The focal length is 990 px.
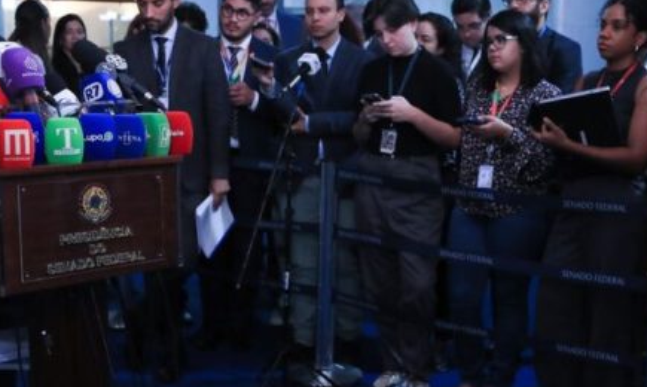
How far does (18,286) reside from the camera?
5.95 feet

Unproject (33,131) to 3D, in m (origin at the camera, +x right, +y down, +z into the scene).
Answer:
(-0.54, -0.11, 1.86)

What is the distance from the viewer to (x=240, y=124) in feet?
16.0

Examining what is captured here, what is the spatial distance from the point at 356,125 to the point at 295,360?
115 cm

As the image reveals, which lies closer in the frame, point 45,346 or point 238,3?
point 45,346

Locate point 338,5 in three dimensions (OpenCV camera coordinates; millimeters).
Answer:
(69, -862, 4599)

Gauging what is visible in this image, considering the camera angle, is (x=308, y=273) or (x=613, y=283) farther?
(x=308, y=273)

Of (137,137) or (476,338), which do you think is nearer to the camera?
(137,137)

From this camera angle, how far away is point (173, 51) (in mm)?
4421

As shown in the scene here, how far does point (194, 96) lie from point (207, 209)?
20.3 inches

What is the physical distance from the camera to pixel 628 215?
3.45 metres

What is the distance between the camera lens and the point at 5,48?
6.97 feet

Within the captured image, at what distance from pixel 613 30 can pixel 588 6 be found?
264cm

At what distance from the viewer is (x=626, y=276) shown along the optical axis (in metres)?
3.42

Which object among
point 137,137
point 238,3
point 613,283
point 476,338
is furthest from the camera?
point 238,3

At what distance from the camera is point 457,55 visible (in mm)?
5132

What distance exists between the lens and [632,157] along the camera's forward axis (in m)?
3.40

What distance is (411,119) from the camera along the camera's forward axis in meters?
4.02

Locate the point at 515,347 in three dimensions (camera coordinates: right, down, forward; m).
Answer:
(0.78, 0.63, 4.03)

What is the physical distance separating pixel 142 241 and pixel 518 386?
280 centimetres

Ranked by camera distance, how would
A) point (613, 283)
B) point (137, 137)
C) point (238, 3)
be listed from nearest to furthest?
1. point (137, 137)
2. point (613, 283)
3. point (238, 3)

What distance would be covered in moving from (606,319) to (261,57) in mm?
2182

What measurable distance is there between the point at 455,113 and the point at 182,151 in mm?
2034
